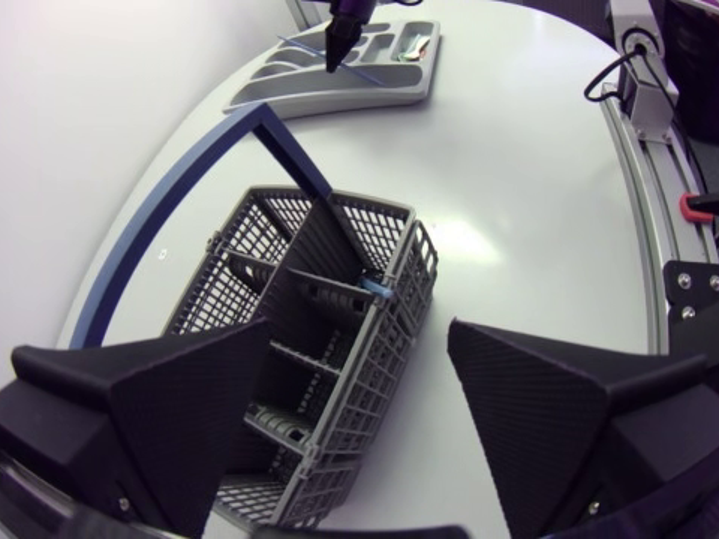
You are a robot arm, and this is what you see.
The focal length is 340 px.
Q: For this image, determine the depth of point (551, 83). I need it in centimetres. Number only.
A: 38.9
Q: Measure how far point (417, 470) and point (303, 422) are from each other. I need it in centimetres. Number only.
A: 9.9
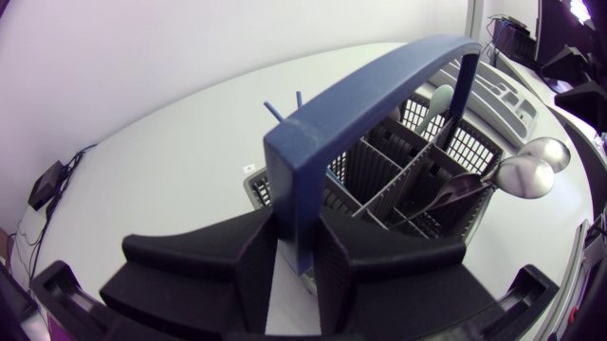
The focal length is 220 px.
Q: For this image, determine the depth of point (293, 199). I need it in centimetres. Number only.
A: 6.5
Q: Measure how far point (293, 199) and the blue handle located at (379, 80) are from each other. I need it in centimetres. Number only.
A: 4.8
